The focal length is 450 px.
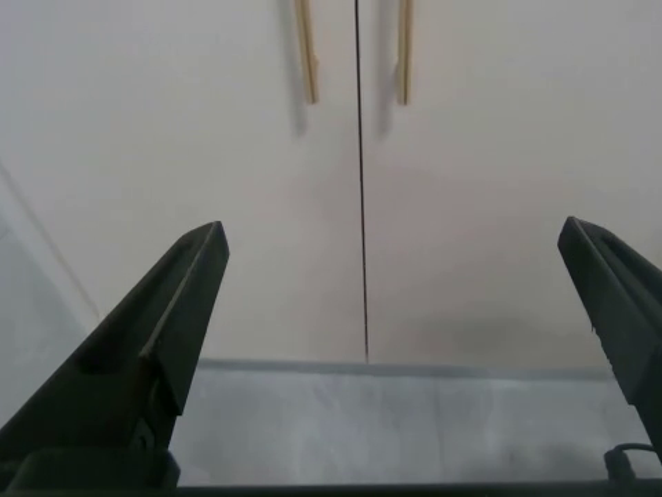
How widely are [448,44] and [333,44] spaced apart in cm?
10.1

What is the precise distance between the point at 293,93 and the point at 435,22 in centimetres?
14.3

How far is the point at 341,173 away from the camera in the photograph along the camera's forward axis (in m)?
0.489

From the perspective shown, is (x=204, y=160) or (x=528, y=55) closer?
(x=528, y=55)

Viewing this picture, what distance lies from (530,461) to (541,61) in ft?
2.122

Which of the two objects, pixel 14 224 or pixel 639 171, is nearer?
pixel 639 171

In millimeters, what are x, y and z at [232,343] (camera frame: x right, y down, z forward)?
(-159, 153, 736)

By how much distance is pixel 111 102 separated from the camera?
452 mm

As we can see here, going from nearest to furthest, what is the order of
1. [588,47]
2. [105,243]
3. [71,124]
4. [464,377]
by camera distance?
[588,47] < [71,124] < [105,243] < [464,377]

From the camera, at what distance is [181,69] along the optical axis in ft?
1.386

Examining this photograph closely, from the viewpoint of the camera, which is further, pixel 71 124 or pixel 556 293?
pixel 556 293

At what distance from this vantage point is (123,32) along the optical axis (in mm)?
403

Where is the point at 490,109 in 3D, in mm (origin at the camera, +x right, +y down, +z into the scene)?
(154, -134, 423)

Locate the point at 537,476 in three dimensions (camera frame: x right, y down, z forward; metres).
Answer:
(0.340, 0.378, 0.707)

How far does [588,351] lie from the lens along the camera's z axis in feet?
2.276

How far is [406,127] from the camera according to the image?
1.456 feet

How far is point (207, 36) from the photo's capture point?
1.311 feet

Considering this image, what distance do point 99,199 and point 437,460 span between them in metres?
0.650

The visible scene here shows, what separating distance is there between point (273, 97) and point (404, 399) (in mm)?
612

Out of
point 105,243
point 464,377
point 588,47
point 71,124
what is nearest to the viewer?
point 588,47

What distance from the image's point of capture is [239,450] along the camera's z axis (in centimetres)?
78.9

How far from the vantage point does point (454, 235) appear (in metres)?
0.539

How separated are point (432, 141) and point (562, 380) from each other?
2.036 ft
